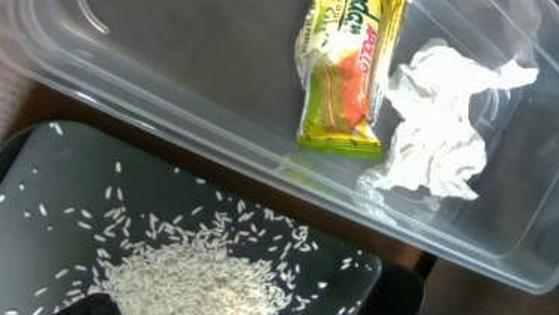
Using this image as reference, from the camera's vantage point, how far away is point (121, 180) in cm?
26.8

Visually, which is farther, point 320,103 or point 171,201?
point 171,201

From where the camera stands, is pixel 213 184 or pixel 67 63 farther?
pixel 213 184

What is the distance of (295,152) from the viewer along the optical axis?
297mm

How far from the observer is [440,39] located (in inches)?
11.15

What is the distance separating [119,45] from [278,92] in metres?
0.089

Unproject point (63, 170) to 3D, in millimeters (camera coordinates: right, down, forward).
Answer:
(-107, 6, 255)

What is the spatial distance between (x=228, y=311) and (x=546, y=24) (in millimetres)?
255

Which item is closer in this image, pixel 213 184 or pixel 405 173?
pixel 213 184

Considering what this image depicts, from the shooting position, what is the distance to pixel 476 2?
11.04 inches

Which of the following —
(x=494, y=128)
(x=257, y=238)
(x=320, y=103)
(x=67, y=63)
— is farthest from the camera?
(x=494, y=128)

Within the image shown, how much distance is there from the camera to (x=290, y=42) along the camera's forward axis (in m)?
0.282

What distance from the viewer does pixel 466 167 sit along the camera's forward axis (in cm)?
30.6

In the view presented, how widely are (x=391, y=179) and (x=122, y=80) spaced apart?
0.173 metres

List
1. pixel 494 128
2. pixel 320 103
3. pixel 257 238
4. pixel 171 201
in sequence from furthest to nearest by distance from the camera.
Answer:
pixel 494 128 → pixel 257 238 → pixel 171 201 → pixel 320 103

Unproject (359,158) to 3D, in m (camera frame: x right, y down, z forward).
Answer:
(0.052, 0.000, 0.310)

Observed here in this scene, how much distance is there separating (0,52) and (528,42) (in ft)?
0.904

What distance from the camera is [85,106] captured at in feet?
0.830

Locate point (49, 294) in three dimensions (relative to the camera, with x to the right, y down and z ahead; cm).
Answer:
(-11.9, 7.2, 27.0)

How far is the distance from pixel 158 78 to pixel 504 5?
7.54 inches

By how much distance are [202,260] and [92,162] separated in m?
0.087

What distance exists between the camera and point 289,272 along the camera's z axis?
12.92 inches

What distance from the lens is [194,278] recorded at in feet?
0.987
